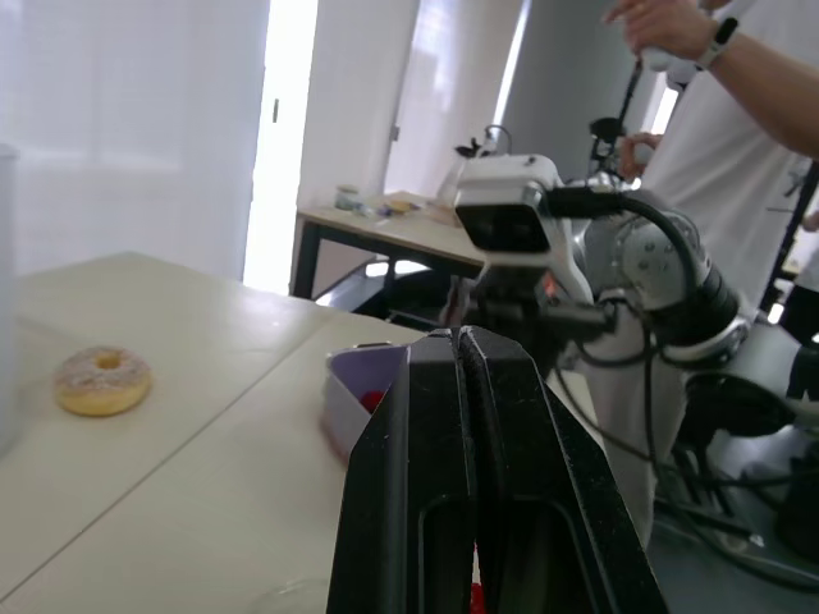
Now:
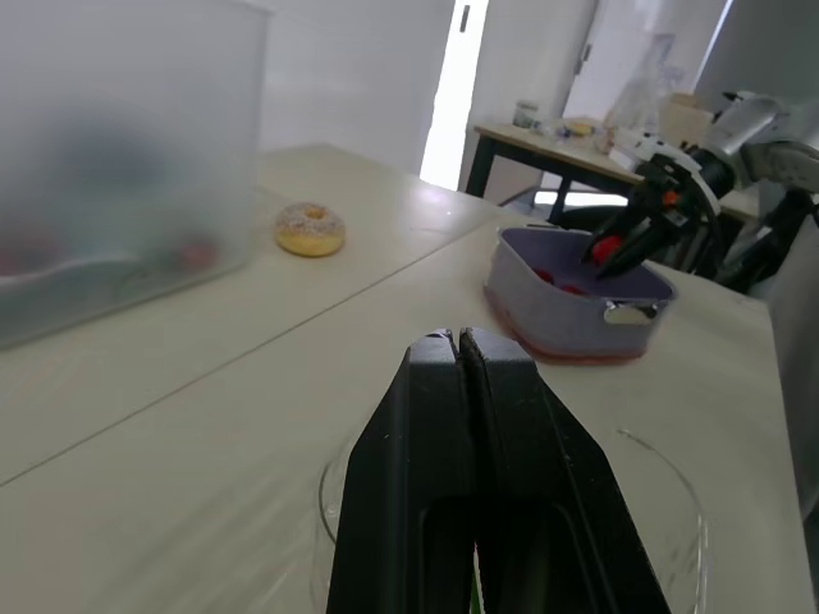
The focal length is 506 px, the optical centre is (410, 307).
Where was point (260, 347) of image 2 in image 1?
[25, 583]
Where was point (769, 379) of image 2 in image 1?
hidden
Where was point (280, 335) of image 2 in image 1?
[60, 553]
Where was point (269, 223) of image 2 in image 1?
[48, 375]
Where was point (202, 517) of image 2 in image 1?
out of view
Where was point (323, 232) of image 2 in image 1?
[119, 384]
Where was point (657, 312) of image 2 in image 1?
hidden
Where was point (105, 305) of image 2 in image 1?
out of view
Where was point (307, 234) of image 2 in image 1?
[99, 391]
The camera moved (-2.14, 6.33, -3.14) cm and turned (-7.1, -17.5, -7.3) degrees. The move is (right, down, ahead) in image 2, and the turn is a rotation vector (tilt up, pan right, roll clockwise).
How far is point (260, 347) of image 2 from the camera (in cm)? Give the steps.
In image 1: (25, 583)
Lens distortion: small
With the camera's turn undone = (25, 583) rotated by (7.1, 17.5, 7.3) degrees = (219, 439)
Disparity in y = 439 - 347 = 92 px
Pixels from centre = 439 - 307 = 132 px
Depth = (focal length * move down - pixels from centre * move ahead) / disparity = (506 * 6.33 - 132 * (-3.14)) / 92 = (3202.98 - (-414.48)) / 92 = 3617.46 / 92 = 39.3 cm
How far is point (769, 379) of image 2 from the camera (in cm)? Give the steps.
In image 1: hidden, so can't triangulate
Estimated depth ≈ 48.6 cm
